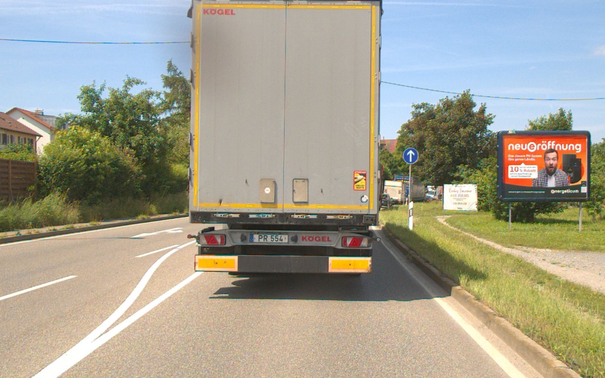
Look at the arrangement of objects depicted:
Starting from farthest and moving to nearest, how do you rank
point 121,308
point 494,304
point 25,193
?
point 25,193 > point 121,308 > point 494,304

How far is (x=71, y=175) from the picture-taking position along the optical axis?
78.8 feet

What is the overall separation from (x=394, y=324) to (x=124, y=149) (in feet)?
85.7

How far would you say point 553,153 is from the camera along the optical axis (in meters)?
27.7

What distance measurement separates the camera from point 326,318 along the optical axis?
7.91 metres

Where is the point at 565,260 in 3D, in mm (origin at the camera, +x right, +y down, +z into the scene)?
(7331, 1903, 18393)

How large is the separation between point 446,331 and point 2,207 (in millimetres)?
17163

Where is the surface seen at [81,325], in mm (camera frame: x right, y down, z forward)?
(-2411, 1426, 7368)

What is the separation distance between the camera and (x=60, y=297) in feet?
29.8

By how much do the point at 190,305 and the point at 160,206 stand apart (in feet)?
81.1

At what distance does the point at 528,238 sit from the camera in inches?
955

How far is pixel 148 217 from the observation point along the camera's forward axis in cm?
2692

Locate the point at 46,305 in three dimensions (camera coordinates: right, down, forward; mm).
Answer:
(-3218, 1394, 8493)

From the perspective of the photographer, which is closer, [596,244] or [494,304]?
[494,304]

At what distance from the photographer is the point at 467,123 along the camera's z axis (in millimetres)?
50781

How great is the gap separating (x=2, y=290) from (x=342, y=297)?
4832 mm

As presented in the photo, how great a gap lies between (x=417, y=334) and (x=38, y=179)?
63.8ft

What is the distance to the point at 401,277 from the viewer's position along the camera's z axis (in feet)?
37.5

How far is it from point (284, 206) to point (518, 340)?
3644mm

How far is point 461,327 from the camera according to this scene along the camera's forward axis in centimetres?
739

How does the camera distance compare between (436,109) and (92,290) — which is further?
(436,109)

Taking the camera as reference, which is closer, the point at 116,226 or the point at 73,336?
the point at 73,336

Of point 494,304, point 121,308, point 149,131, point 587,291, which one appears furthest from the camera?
point 149,131
